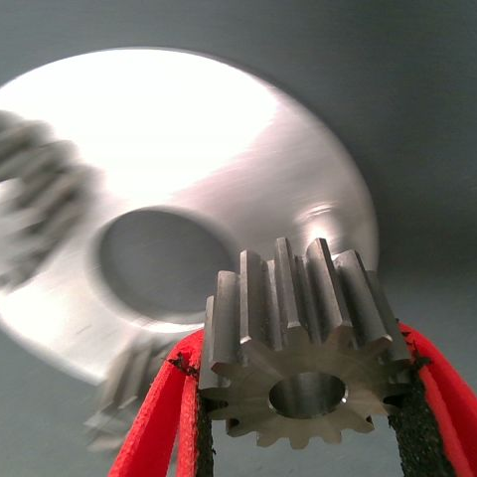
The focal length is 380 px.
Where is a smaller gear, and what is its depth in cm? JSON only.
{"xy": [305, 352], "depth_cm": 6.9}
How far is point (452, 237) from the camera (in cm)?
12.7
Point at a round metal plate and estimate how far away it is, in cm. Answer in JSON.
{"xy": [186, 138], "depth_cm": 10.0}
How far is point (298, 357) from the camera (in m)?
0.070
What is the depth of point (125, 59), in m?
0.089
